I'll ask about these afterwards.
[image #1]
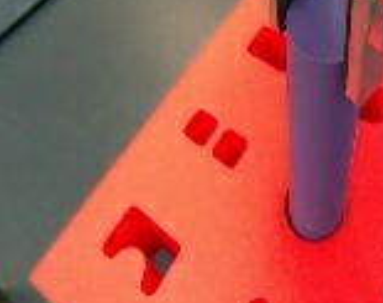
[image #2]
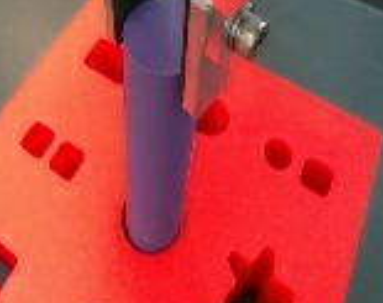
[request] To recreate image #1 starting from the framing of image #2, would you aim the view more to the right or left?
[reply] left
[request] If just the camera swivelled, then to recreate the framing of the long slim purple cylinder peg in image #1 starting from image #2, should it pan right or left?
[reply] left
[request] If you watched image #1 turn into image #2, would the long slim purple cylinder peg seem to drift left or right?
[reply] left
